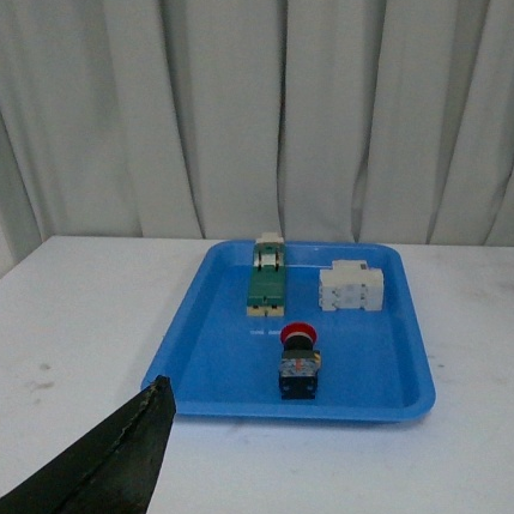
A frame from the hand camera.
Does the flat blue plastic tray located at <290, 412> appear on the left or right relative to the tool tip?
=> Left
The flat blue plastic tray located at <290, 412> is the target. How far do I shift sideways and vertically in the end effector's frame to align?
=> 0.029 m to the left, 0.231 m down
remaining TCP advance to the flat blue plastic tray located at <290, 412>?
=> 0.225 m
